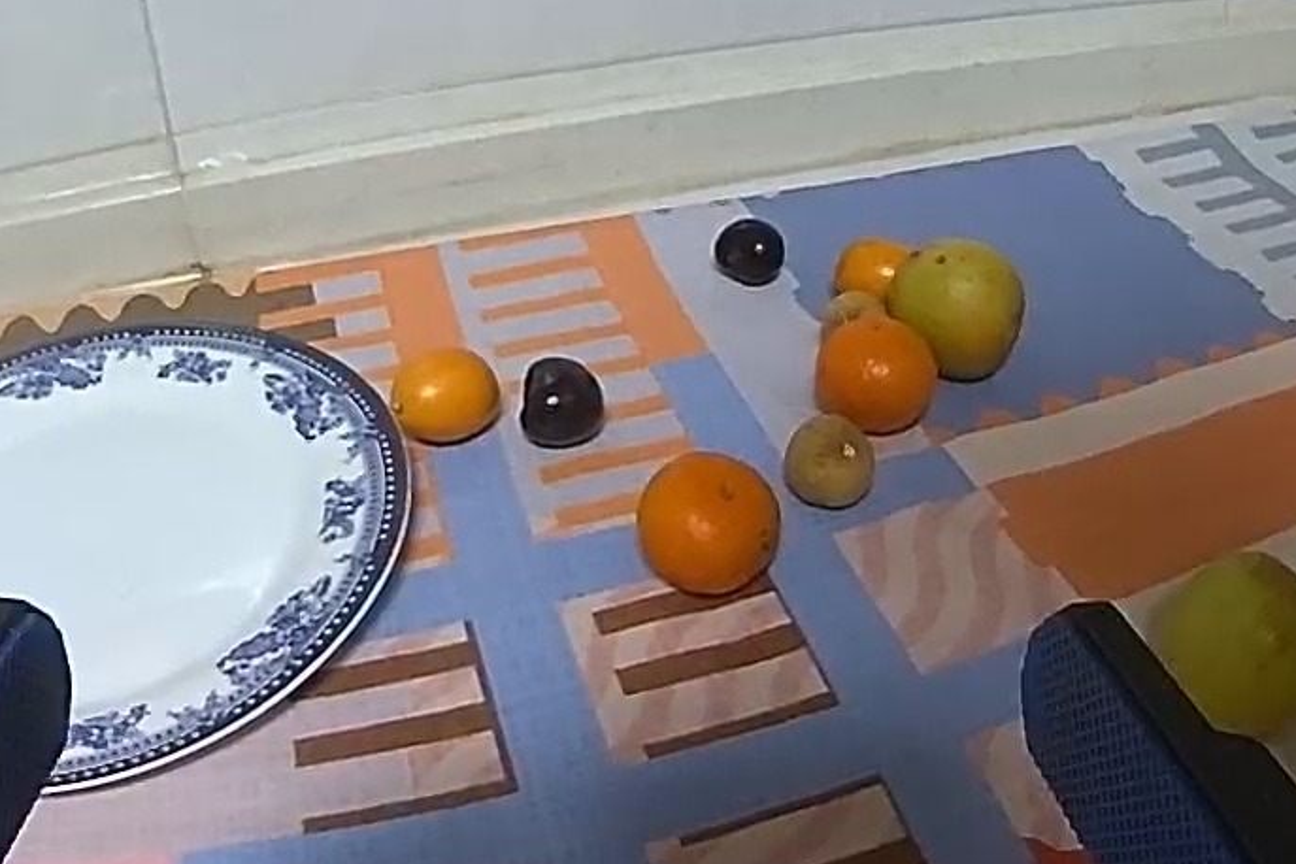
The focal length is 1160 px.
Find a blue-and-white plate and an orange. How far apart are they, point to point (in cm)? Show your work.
Blue-and-white plate: at (197, 500), depth ≈ 36.7 cm
Orange: at (710, 517), depth ≈ 30.9 cm
Difference across the image ≈ 16.0 cm
Depth difference = 36.7 - 30.9 = 5.8 cm
Distance = √(difference across the image² + depth difference²) = √(16.0² + 5.8²) = 17.0 cm
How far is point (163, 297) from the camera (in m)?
0.48
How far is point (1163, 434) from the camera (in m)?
0.36
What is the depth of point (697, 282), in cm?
46.8
